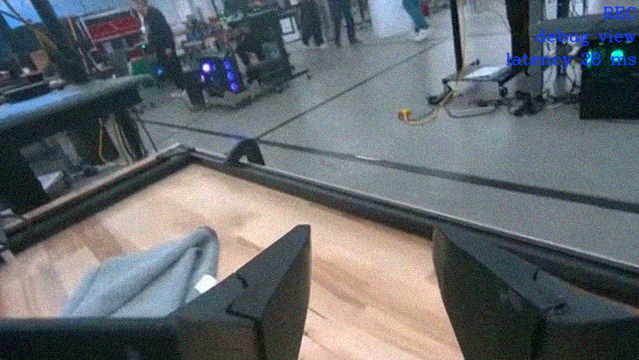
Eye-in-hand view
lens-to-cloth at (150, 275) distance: 0.41 metres
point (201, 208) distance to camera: 0.56 metres
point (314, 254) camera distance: 0.40 metres
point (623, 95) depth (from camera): 2.14 metres
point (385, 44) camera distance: 5.45 metres
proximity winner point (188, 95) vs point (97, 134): Point (97, 134)
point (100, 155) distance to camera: 3.44 metres
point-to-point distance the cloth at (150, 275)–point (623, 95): 2.71 metres
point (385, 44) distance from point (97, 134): 3.92 metres
